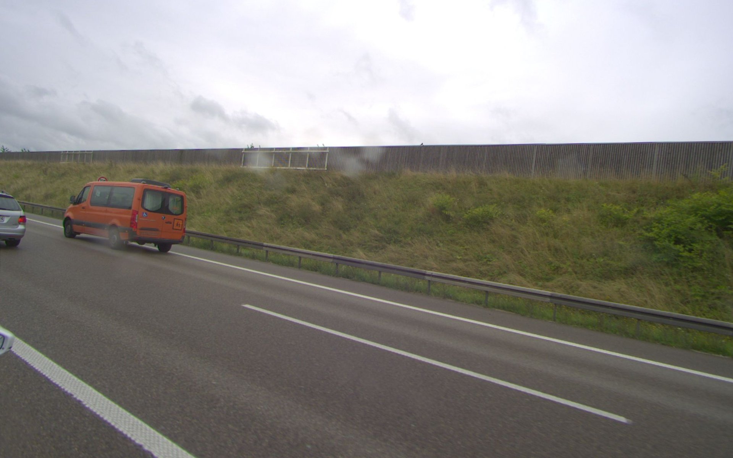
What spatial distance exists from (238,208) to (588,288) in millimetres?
22529

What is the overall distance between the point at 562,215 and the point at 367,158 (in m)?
15.4

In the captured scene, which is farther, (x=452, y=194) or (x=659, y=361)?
(x=452, y=194)

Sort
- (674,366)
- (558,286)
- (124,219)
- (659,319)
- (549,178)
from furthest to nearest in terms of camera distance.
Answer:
(549,178)
(558,286)
(124,219)
(659,319)
(674,366)

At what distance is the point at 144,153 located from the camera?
4646cm

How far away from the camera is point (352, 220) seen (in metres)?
22.3

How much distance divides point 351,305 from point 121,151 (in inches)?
2108

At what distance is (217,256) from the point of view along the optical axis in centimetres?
1602

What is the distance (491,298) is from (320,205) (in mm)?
14471

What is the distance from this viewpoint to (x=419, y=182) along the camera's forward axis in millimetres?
24738

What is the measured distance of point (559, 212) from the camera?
61.1 feet

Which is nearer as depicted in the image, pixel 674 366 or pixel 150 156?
pixel 674 366

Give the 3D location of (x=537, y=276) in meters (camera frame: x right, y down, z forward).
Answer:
(6.79, 1.45, 15.13)

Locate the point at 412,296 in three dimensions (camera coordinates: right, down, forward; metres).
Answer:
(1.35, 1.69, 11.64)

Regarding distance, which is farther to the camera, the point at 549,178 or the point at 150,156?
the point at 150,156

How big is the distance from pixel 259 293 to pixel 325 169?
2351cm

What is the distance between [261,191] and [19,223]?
20204 millimetres

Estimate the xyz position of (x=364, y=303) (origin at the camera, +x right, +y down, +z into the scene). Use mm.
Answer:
(-81, 1507, 9120)

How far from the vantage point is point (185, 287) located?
7956 millimetres

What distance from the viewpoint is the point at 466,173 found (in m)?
23.8

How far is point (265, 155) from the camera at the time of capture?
35.2 meters

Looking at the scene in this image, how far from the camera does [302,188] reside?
27.6 m

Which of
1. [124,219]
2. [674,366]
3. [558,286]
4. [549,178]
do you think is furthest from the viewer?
[549,178]
